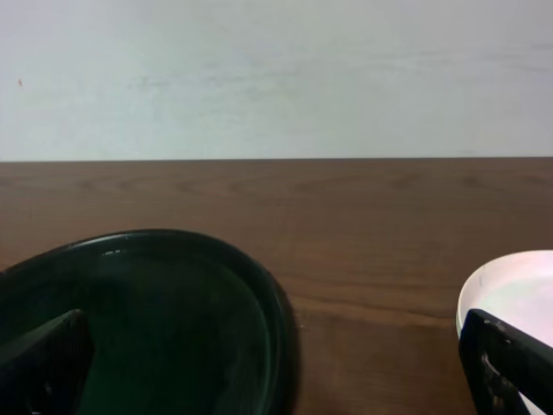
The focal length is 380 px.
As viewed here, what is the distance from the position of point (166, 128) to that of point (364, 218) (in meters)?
0.400

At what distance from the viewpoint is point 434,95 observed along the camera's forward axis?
51.7cm

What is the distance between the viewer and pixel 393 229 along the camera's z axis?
416 mm

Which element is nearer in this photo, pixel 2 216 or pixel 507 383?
pixel 507 383

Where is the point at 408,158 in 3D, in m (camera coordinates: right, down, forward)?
(0.199, -0.074, 0.566)

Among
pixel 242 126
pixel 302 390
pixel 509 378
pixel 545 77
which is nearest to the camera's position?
pixel 509 378

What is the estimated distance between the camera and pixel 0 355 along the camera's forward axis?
68 millimetres

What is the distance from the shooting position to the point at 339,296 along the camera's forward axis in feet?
1.114

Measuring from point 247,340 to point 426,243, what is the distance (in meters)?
0.210

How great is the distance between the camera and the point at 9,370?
0.218 feet

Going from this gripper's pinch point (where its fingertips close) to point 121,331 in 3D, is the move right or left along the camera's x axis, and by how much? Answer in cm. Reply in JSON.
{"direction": "left", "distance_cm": 13.7}

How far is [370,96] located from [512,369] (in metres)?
0.509

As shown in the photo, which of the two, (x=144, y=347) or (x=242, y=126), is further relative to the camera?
(x=242, y=126)

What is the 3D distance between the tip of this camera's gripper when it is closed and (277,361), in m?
0.203

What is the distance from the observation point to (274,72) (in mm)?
557

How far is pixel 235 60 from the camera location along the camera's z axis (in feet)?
1.848

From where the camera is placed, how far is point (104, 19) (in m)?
0.582

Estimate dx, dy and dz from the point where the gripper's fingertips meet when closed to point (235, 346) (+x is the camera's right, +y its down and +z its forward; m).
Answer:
(-0.031, 0.078, 0.208)

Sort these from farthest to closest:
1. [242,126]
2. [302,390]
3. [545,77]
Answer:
1. [242,126]
2. [545,77]
3. [302,390]

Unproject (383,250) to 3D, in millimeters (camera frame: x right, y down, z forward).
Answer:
(110, 45, 389)

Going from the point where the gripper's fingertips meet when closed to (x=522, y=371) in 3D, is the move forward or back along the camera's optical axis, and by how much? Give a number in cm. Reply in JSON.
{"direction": "back", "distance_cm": 2.1}

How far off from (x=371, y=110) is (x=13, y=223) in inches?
21.98

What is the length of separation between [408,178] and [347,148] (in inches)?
4.55

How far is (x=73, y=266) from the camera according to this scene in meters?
0.415

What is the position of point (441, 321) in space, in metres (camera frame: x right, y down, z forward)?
(0.134, 0.092, 0.303)

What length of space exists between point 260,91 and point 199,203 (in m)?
0.200

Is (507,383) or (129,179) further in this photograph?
(129,179)
